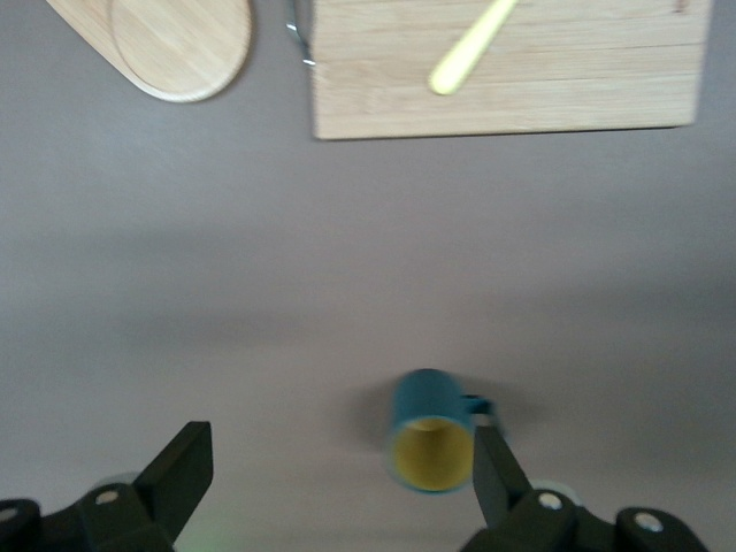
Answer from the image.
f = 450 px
(1) Checking: how far is the spot at (403, 191) from the dark teal cup at (431, 428) (m)? Tell me briefly.
Solution: Approximately 0.253 metres.
(2) how far is the spot at (115, 179) from the spot at (715, 485) in real life
Measure in m. Answer in a sentence.
Solution: I get 0.716 metres.
(3) Work out which of the dark teal cup at (431, 428) and the spot at (541, 98) is closer to the camera. Answer in a sentence.
Solution: I'd say the spot at (541, 98).
(4) Which one is less deep in the scene, the spot at (444, 415) or the spot at (31, 427)? Answer in a sentence.
Solution: I'd say the spot at (444, 415).
(5) What depth would a depth sensor at the camera report for the spot at (115, 179) (m)? Tell me briefly.
Solution: 0.444 metres, roughly.
(6) Could you estimate how far the spot at (715, 485) is from the camera (m)? Tell me briefly.
Solution: 0.487 metres, roughly.
(7) Tell me the distance from the viewpoint to the spot at (196, 21). Measure in m. Answer in a sentence.
Solution: It's 0.393 metres away.
(8) The spot at (196, 21) from the spot at (31, 427), distance (m)? Tell me briefly.
Solution: approx 0.494 metres
